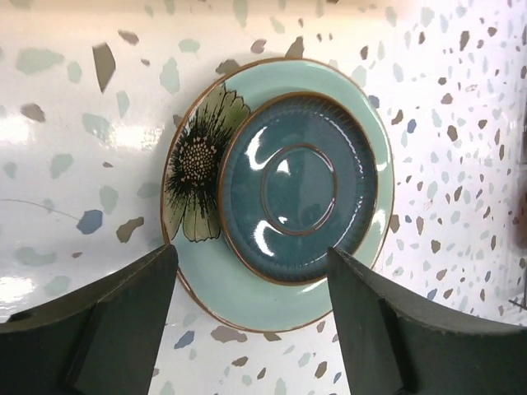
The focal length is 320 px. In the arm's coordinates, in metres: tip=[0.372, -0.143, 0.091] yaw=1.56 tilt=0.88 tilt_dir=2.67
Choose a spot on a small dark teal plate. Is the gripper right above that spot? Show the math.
Small dark teal plate: pixel (297, 191)
Where the gripper would land: (203, 229)
Error right in the image ~ 0.073 m
Error up in the image ~ 0.024 m
Image right, in the arm's axes = (cos(yaw), sin(yaw)) = (cos(1.56), sin(1.56)) = (0.011, 1.000)
Image up, in the arm's axes = (-sin(yaw), cos(yaw)) = (-1.000, 0.011)
Move = error right * image right + error up * image up = 0.073 * (0.011, 1.000) + 0.024 * (-1.000, 0.011) = (-0.023, 0.073) m
Goal = tip + move = (0.372, -0.143) + (-0.023, 0.073) = (0.349, -0.070) m
Distance to move = sqrt((-0.023)**2 + 0.073**2) = 0.077 m
Lined up (within 0.02 m)? 0.077 >= 0.02, so no
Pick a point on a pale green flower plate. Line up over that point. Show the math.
Pale green flower plate: pixel (248, 302)
Where the gripper would land: (203, 229)
Error right in the image ~ 0.032 m
Error up in the image ~ -0.054 m
Image right, in the arm's axes = (cos(yaw), sin(yaw)) = (cos(1.56), sin(1.56)) = (0.011, 1.000)
Image up, in the arm's axes = (-sin(yaw), cos(yaw)) = (-1.000, 0.011)
Move = error right * image right + error up * image up = 0.032 * (0.011, 1.000) + (-0.054) * (-1.000, 0.011) = (0.054, 0.031) m
Goal = tip + move = (0.372, -0.143) + (0.054, 0.031) = (0.426, -0.112) m
Distance to move = sqrt(0.054**2 + 0.031**2) = 0.062 m
Lined up before moving (within 0.02 m)? 0.062 >= 0.02, so no
